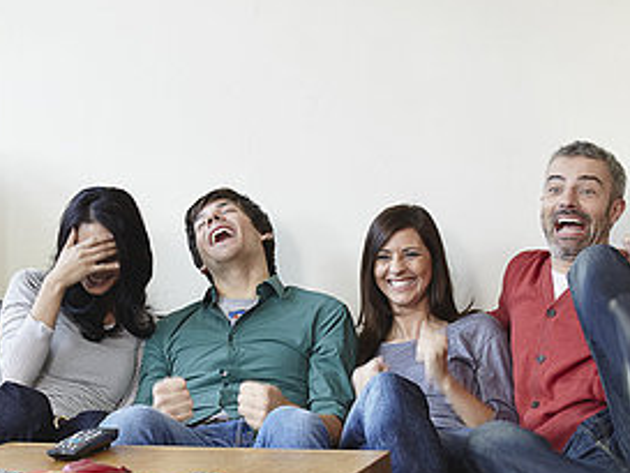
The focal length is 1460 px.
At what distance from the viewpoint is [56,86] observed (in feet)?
12.8

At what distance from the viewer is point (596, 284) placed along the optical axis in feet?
8.85

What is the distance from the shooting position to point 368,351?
3409 mm

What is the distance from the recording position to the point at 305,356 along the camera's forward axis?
11.0 ft

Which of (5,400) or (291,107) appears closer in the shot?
(5,400)

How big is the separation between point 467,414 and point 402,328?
1.26 ft

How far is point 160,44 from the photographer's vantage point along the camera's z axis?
386 cm

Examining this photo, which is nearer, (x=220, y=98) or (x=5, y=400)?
(x=5, y=400)

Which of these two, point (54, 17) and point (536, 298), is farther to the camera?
point (54, 17)

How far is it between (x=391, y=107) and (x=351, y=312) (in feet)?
1.75

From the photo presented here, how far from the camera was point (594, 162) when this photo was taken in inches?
130

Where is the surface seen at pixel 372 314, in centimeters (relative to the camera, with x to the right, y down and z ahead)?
(14, 19, 344)

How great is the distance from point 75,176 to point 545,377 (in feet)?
4.79

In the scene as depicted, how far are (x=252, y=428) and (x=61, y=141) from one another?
1163 millimetres

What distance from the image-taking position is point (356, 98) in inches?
147

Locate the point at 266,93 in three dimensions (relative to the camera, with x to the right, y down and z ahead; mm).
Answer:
(-126, -371, 3800)

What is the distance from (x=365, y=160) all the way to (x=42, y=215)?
0.89 meters

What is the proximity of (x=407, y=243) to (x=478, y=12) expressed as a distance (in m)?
0.68

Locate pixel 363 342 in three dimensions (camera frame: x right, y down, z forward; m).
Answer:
(0.11, 0.25, 3.42)

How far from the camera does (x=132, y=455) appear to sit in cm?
261

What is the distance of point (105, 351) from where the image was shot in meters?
3.52
